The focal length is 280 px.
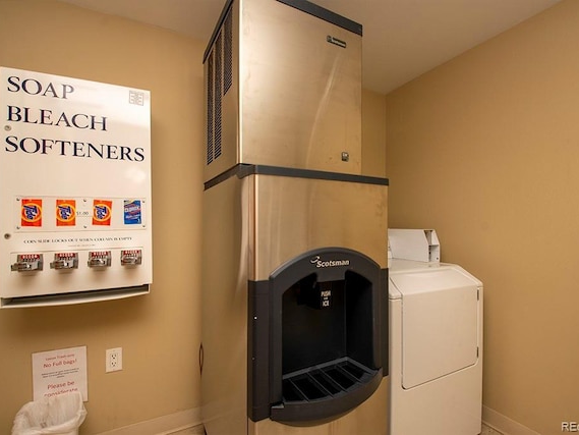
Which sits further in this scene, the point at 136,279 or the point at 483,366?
the point at 483,366

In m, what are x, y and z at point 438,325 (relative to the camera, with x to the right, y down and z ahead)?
(0.71, 0.51, 1.32)

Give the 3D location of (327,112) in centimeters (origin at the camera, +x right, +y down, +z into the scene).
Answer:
(16, -43, 117)

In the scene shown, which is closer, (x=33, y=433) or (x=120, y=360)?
(x=33, y=433)

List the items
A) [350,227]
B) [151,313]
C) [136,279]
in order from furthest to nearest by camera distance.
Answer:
[151,313]
[136,279]
[350,227]

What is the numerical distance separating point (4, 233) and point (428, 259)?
2.02 meters

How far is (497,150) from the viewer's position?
5.17ft

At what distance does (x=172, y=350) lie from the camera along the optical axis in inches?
62.0

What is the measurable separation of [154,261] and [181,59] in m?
1.14

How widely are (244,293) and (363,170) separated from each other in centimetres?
170

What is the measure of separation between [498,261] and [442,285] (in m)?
0.47

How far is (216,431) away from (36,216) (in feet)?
3.72

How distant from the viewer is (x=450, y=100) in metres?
1.85

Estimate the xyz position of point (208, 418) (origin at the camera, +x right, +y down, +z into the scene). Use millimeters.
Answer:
(-387, 959, 1372)

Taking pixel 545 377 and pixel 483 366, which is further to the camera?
pixel 483 366

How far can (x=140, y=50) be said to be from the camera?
155 cm

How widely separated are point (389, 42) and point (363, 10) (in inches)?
13.3

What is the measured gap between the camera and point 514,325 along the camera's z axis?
1.49m

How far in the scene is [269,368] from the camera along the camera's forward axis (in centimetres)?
90

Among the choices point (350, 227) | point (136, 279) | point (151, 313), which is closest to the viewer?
point (350, 227)

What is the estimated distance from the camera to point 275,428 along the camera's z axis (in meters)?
0.91

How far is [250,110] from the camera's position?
3.39ft

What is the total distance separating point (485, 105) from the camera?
164 cm
